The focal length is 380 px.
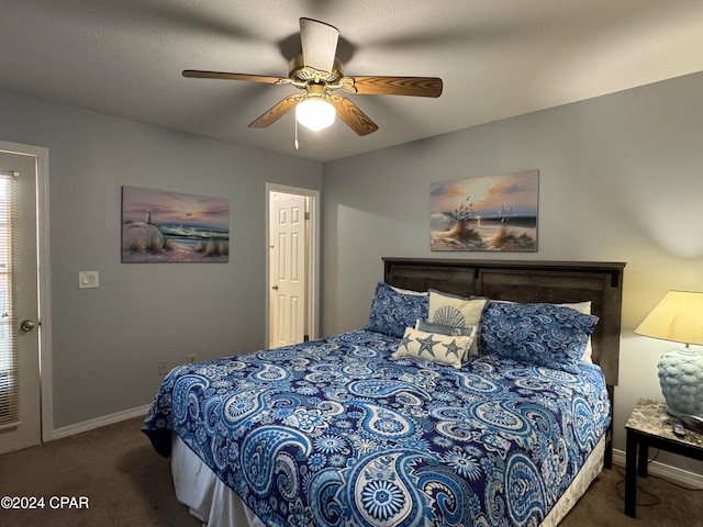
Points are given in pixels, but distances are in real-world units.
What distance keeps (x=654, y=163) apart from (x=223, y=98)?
2.80m

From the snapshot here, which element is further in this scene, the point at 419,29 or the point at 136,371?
the point at 136,371

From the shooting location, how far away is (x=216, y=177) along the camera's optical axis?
355cm

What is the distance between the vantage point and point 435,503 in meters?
1.09

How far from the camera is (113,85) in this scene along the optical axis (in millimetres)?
2391

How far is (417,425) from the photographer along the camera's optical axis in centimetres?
148

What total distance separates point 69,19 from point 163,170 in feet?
5.13

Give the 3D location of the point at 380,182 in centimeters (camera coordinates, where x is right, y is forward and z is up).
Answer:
(30, 386, 82)

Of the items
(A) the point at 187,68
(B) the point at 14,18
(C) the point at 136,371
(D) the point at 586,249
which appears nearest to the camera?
(B) the point at 14,18

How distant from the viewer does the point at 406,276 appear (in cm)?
354

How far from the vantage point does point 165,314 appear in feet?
10.8

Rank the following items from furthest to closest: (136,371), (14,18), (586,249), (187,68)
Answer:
(136,371), (586,249), (187,68), (14,18)

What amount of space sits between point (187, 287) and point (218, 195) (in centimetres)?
89

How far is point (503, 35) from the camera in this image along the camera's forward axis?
183 cm

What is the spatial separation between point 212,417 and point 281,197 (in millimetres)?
3442

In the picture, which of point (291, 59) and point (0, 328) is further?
point (0, 328)

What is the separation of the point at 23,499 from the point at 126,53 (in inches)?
97.4

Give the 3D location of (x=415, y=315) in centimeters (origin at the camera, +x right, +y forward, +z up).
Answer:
(50, 293, -40)

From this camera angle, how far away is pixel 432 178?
3451mm

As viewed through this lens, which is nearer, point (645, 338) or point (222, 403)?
point (222, 403)

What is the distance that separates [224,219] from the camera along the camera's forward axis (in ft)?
11.8

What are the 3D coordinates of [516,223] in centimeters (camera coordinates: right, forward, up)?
(128, 294, 31)

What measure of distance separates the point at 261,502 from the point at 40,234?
2479 mm
